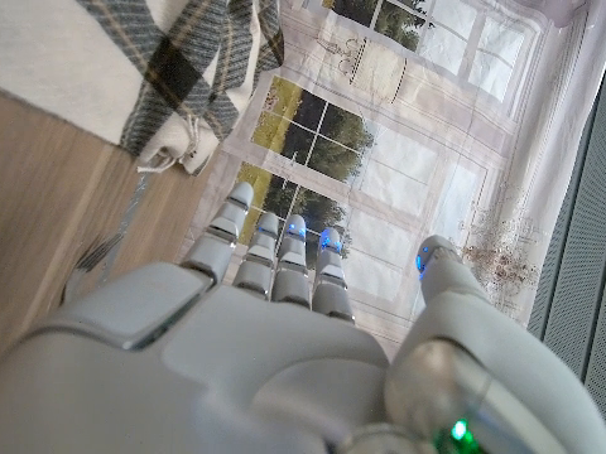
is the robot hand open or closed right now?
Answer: open, nothing in its grip
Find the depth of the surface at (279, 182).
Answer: I'd say 61.2cm.
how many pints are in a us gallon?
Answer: 8 pints
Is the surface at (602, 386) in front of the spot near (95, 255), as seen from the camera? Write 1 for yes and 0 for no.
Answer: 0
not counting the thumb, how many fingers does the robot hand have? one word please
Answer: four
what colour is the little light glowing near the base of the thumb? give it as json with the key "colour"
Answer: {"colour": "green"}
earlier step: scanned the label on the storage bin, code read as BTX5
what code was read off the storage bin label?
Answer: the code on the bin label was BTX5.
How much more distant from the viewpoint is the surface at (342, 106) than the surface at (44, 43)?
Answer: The gap is 48.2cm.
